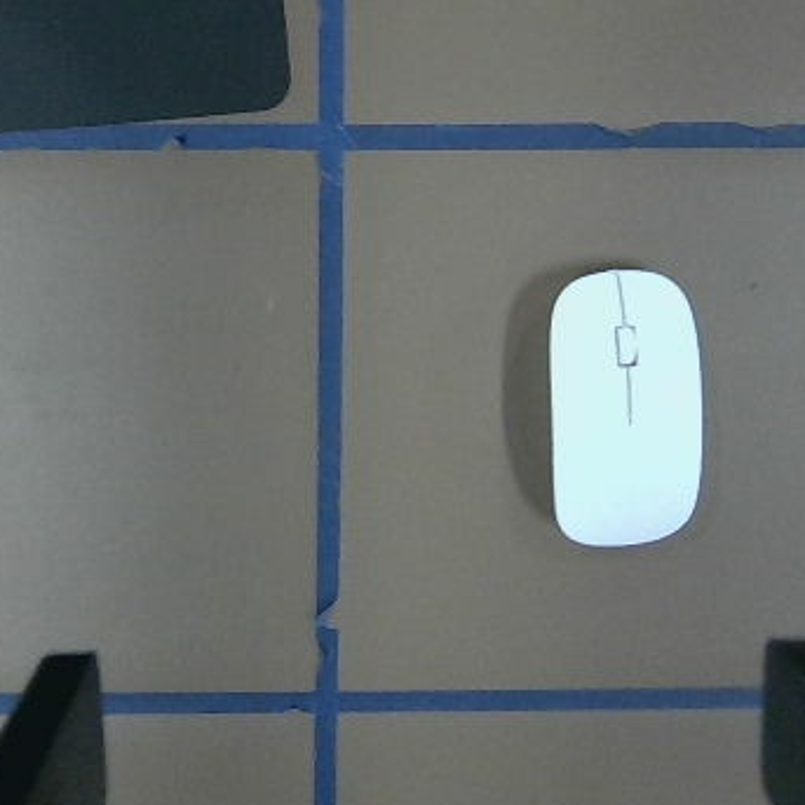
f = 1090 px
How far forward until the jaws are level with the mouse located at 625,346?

~26 cm

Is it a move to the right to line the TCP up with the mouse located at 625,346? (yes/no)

yes

